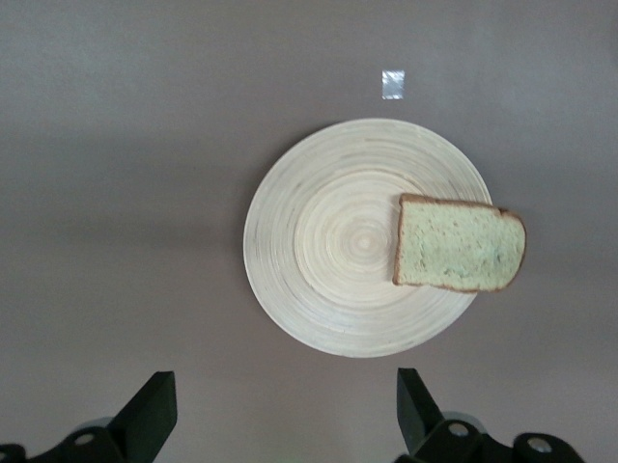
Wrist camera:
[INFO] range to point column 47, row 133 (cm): 42.8
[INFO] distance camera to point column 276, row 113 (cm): 43.2
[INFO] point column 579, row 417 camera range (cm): 58.8
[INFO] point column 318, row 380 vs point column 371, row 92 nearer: point column 371, row 92
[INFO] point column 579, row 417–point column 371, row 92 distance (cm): 59.8
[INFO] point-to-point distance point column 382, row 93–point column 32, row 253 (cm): 47.8
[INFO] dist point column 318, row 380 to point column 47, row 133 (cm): 47.3
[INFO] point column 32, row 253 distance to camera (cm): 47.3
